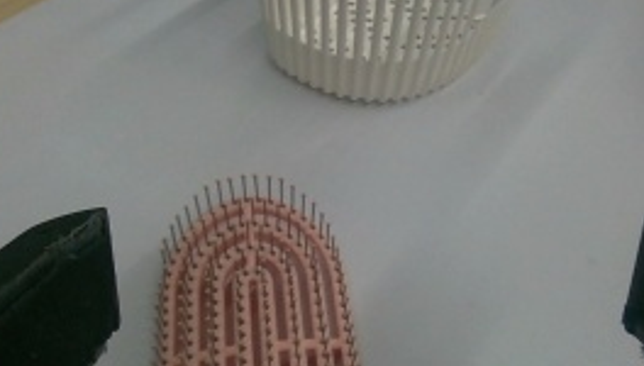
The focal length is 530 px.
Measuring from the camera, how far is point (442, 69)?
26.8 cm

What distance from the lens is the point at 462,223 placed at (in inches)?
9.36

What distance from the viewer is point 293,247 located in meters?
0.211

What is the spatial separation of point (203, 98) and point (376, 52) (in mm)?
95

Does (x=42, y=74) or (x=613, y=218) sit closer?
(x=613, y=218)

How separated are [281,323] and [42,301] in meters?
0.135

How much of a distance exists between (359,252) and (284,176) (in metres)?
0.052

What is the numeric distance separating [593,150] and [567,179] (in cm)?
2.7

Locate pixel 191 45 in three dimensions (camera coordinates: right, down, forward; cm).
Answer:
(-7.4, -7.9, 30.4)

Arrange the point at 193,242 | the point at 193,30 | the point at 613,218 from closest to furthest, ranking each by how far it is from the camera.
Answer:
the point at 193,242 < the point at 613,218 < the point at 193,30

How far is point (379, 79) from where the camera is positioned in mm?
260

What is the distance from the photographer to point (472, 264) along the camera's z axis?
22.6 cm

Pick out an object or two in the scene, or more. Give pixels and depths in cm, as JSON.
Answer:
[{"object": "basket", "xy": [393, 1], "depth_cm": 22.5}]

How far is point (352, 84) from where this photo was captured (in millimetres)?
265

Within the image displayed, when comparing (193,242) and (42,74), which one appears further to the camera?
(42,74)

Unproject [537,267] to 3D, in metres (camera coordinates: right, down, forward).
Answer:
(0.093, 0.036, 0.226)

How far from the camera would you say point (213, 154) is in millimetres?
257

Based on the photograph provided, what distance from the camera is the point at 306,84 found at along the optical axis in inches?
11.31
